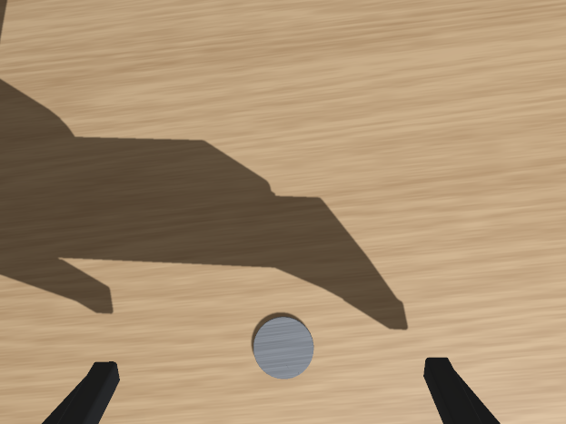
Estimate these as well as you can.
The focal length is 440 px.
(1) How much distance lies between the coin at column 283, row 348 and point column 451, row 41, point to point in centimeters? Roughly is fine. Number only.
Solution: 13
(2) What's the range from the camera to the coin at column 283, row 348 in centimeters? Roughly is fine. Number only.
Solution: 16
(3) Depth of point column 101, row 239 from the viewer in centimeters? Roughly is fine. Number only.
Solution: 17
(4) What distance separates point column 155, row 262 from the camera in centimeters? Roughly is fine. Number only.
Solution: 17
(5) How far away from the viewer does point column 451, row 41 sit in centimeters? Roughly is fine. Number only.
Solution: 17
